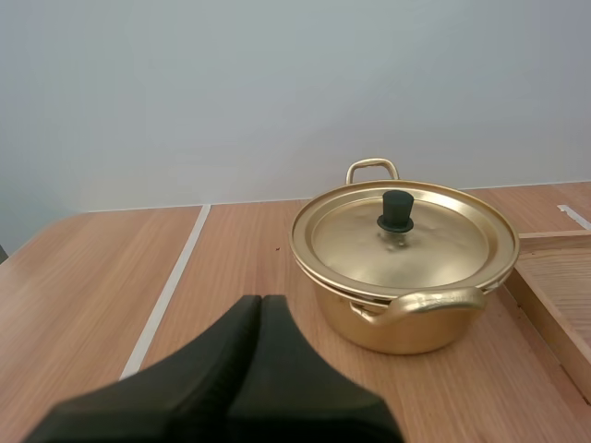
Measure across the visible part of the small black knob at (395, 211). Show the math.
Physical size ≈ 3.2 cm
Edges: (395, 190), (395, 232)
Size in the image = 232 - 190 = 42 px
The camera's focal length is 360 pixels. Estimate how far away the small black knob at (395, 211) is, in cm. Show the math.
Depth = focal length · physical size / size in the image = 360 · 3.2 / 42 = 27.4 cm
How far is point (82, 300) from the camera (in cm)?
34.6
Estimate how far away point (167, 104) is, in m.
0.434
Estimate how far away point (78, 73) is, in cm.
41.5
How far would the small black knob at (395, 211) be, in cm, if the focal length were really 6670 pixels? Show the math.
Depth = focal length · physical size / size in the image = 6670 · 3.2 / 42 = 508.2 cm
